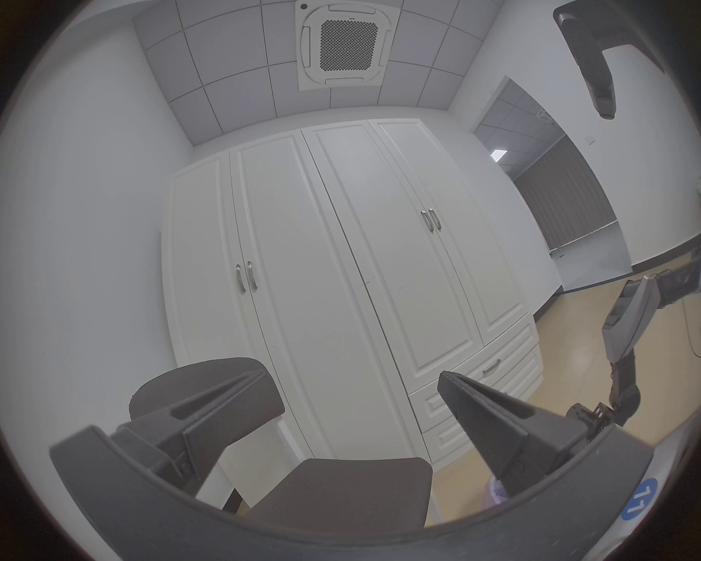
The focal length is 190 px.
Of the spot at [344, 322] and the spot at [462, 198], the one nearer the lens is the spot at [344, 322].
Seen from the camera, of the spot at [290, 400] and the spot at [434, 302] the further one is the spot at [434, 302].
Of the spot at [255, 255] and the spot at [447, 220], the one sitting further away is the spot at [447, 220].
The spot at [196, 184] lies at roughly 70.0 centimeters from the camera.
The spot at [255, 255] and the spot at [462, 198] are 101.7 centimeters apart.
